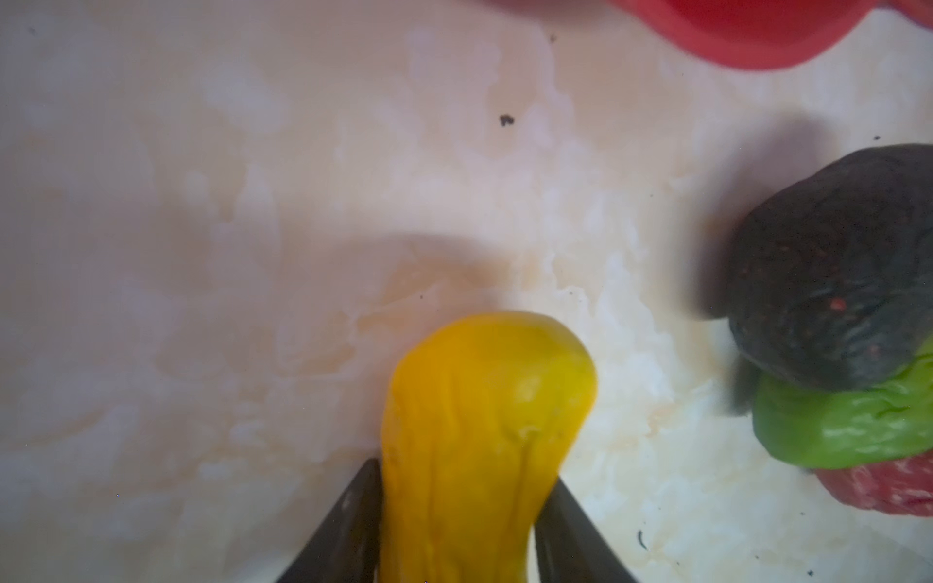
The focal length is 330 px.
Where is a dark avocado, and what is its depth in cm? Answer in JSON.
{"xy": [831, 258], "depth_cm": 8.8}
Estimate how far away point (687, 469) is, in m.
0.139
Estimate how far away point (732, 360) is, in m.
0.139
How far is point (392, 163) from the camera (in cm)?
8.7
